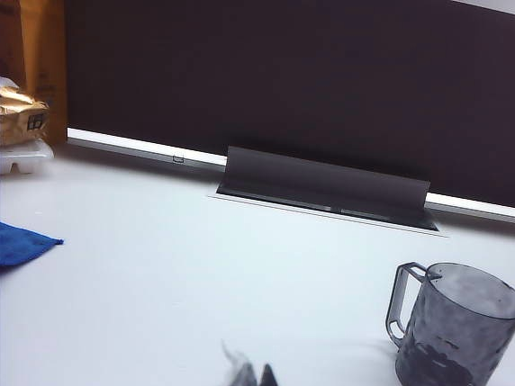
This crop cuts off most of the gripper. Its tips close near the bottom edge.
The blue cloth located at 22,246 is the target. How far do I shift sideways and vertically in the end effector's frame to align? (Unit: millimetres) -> Left by 274 mm and down by 152 mm.
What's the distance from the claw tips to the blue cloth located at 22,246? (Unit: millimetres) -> 425 mm.
